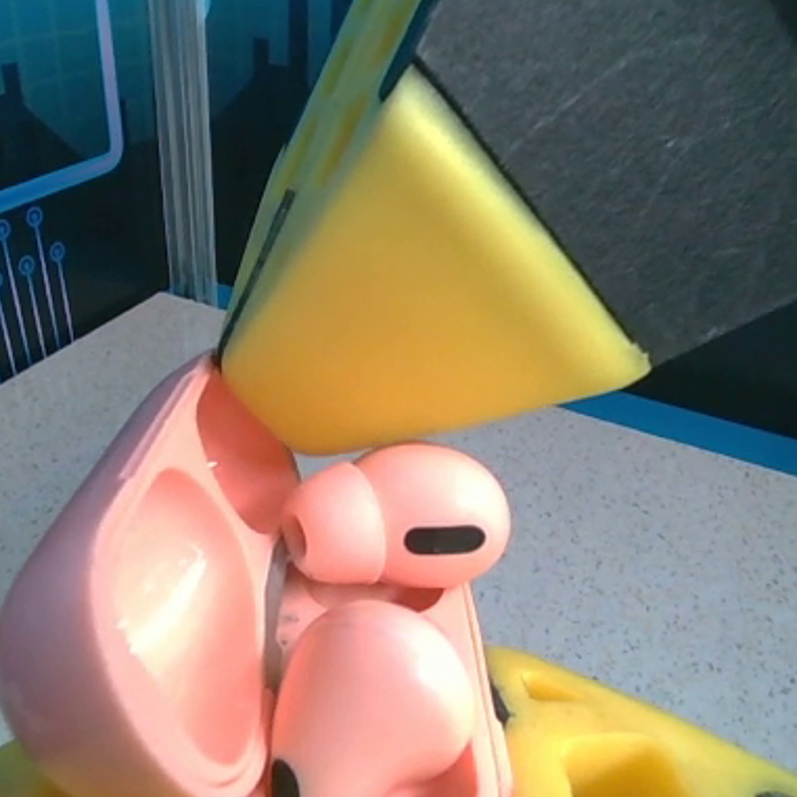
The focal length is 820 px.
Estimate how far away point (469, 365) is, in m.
0.08
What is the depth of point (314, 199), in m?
0.07
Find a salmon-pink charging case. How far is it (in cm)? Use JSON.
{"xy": [130, 645], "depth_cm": 5.4}
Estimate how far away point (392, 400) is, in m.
0.08
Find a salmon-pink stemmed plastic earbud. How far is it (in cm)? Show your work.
Pixel: (377, 708)
Opposite edges: (277, 702), (455, 762)
Apparent size = sqrt((455 - 277)**2 + (762 - 702)**2) = 188 px
True size ~ 1.5 cm
Depth = focal length * true size / apparent size = 820 * 1.5 / 188 = 6.5 cm
